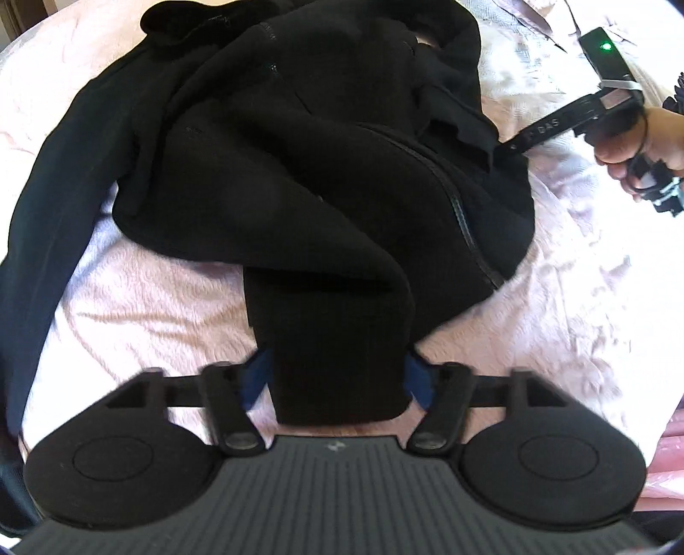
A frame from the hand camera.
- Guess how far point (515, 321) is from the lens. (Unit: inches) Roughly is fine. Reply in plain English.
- Relative to the camera, point (515, 321) sits at a depth of 8 inches.
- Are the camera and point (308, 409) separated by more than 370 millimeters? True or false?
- False
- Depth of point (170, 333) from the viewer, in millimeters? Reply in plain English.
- From where the picture was taken, point (170, 333) is about 190 millimeters away.
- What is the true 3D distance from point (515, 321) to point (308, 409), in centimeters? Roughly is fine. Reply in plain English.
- Taking depth into account, point (515, 321) and point (308, 409) are 16 centimeters apart.
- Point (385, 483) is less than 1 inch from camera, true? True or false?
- False
